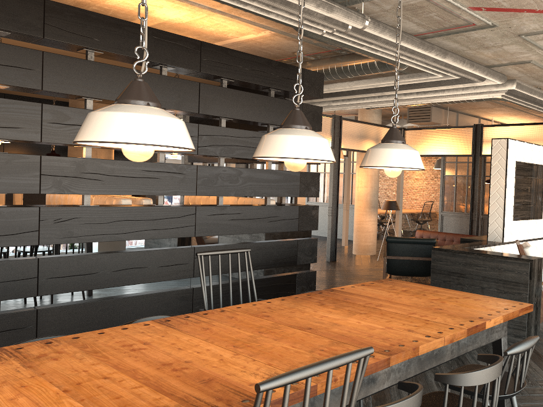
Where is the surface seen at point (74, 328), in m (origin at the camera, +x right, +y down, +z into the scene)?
(-1.47, 0.99, 4.74)

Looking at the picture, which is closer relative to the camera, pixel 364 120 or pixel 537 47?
pixel 537 47

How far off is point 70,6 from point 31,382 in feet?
11.3

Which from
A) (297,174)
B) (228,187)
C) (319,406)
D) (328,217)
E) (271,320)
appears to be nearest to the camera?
(319,406)

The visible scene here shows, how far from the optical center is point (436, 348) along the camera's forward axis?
216cm

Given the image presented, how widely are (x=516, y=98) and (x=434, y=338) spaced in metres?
5.23

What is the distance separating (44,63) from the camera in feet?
14.8

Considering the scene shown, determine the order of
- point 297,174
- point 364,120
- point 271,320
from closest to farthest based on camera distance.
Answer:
point 271,320 → point 297,174 → point 364,120

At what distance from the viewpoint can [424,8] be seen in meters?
4.51

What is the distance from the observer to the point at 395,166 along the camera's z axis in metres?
2.58

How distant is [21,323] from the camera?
4525 millimetres

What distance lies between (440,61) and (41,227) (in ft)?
12.0

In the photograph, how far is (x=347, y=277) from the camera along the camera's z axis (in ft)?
26.7

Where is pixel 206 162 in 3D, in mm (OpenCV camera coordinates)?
(-821, -556, 7540)

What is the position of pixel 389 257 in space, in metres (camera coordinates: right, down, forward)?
(1.54, 0.73, 6.77)

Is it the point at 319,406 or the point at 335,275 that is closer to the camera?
the point at 319,406

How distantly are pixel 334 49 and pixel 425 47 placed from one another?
77.0 inches

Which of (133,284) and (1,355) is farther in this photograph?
(133,284)

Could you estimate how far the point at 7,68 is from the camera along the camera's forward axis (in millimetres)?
4385

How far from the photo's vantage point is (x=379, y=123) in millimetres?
10630

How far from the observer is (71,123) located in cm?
463

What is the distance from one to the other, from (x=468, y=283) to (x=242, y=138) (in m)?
2.72

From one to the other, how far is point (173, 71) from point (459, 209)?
7.54 meters
